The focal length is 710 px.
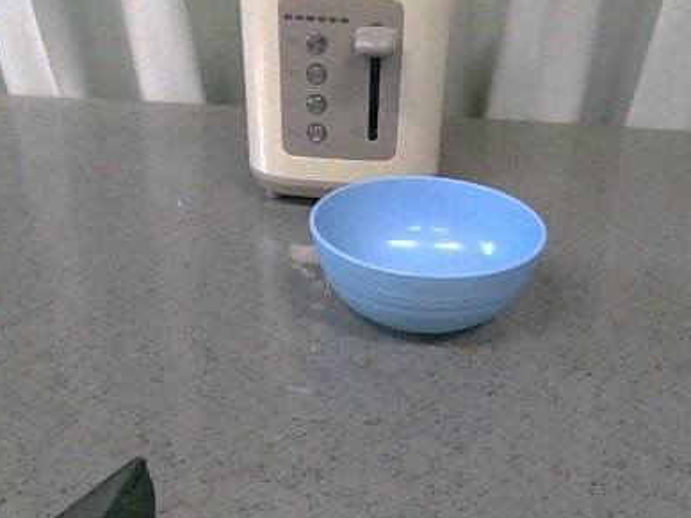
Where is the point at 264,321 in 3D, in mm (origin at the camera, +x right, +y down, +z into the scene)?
(-47, 37, 415)

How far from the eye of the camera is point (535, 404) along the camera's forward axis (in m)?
0.344

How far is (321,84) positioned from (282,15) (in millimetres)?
51

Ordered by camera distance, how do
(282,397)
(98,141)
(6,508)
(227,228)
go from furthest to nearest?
(98,141)
(227,228)
(282,397)
(6,508)

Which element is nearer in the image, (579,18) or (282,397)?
(282,397)

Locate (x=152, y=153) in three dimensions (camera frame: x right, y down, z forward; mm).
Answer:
(-181, -97, 690)

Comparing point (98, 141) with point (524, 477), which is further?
point (98, 141)

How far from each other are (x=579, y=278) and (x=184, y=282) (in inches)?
10.16

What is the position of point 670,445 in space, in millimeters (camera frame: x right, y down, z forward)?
(152, 87, 317)

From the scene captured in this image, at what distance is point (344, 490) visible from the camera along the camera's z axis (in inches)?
11.50

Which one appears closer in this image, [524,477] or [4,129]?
[524,477]

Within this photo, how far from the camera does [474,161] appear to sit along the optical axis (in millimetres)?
688

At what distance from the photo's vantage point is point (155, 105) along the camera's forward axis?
2.735 ft

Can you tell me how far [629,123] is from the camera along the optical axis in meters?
0.795

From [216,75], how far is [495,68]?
12.29 inches

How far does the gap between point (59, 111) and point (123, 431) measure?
582 mm

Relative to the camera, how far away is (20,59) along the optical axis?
0.838 m

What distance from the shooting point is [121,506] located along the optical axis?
86 millimetres

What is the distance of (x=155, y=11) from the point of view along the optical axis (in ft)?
2.600

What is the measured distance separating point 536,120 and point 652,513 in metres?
0.594

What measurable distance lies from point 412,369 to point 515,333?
0.236ft

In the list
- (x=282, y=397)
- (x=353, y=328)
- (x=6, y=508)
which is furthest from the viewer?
(x=353, y=328)

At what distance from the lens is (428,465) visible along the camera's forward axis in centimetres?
30.6
